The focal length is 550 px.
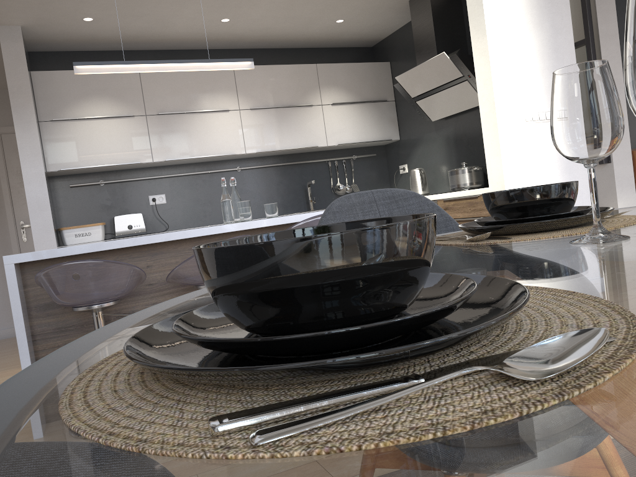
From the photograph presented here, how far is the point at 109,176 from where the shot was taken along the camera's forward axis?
4.85 meters

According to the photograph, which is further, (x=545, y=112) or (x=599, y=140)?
(x=545, y=112)

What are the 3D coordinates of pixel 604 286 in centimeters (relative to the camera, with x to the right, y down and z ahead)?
(22, 4, 43)

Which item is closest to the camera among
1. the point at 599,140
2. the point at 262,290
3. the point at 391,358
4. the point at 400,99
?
the point at 391,358

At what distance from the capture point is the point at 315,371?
9.7 inches

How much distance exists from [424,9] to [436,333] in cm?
465

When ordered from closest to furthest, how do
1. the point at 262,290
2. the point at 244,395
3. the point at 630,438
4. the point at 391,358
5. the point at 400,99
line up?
the point at 630,438
the point at 391,358
the point at 244,395
the point at 262,290
the point at 400,99

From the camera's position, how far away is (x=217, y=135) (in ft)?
16.1

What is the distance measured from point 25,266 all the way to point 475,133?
11.5 feet

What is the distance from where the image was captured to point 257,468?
0.65 ft

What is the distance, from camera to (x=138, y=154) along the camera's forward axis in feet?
15.2

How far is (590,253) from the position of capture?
606 mm

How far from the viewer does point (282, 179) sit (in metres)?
5.48

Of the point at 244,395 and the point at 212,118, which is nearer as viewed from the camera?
the point at 244,395

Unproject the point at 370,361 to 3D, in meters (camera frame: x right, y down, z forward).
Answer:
(0.02, 0.05, 0.24)

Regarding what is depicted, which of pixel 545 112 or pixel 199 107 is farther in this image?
pixel 199 107

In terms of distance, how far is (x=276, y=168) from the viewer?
5.46m

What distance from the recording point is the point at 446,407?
0.22 meters

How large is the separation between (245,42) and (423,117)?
71.0 inches

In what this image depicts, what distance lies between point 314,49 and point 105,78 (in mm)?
2122

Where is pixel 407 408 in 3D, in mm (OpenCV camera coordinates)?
(37, 71, 229)

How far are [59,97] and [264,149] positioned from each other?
174 centimetres

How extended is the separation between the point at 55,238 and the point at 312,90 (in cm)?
264
